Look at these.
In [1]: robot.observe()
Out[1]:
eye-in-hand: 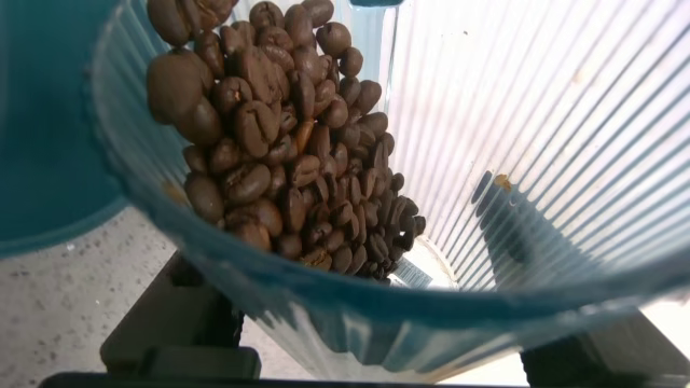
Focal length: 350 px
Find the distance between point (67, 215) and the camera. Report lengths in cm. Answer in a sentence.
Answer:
In camera coordinates, point (67, 215) has a depth of 11.5 centimeters.
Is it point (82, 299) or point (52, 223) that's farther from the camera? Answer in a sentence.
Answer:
Between point (82, 299) and point (52, 223), the greater distance from the camera belongs to point (82, 299).
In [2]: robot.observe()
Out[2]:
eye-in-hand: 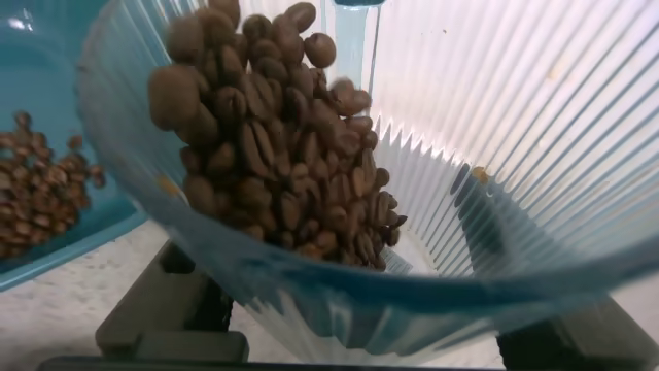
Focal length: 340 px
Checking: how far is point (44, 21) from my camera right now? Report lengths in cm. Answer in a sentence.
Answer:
Looking through the camera, point (44, 21) is about 21.6 centimeters away.
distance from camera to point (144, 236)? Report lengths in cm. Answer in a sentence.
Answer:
The depth of point (144, 236) is 22.1 centimeters.
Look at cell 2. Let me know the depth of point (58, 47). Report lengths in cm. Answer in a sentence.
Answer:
Measured from the camera, point (58, 47) is 22.3 centimeters away.
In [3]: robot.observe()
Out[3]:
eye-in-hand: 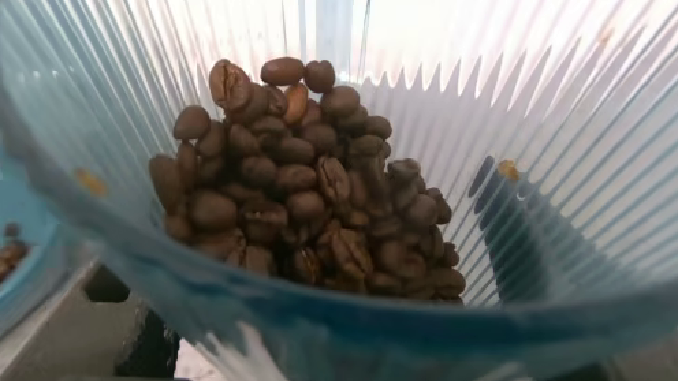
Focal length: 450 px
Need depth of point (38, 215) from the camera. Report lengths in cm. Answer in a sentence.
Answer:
Point (38, 215) lies at roughly 27.3 centimeters from the camera.
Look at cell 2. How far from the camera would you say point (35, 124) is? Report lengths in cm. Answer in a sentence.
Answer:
Point (35, 124) sits 21.1 centimeters from the camera.
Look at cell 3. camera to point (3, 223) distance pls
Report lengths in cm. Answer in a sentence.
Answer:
The distance from the camera to point (3, 223) comes out to 26.9 centimeters.
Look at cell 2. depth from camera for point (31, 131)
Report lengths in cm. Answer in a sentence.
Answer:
Looking through the camera, point (31, 131) is about 20.8 centimeters away.
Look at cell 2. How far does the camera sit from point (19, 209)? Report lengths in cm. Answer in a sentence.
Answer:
The z-distance from the camera to point (19, 209) is 18.9 centimeters.
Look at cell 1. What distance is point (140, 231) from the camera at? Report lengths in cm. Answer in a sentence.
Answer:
Point (140, 231) is at a depth of 22.5 centimeters.
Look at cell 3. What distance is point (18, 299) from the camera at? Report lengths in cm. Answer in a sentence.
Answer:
The estimated depth of point (18, 299) from the camera is 19.3 centimeters.
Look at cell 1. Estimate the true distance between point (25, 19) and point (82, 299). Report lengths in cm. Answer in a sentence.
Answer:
The distance of point (25, 19) from point (82, 299) is about 13.9 centimeters.
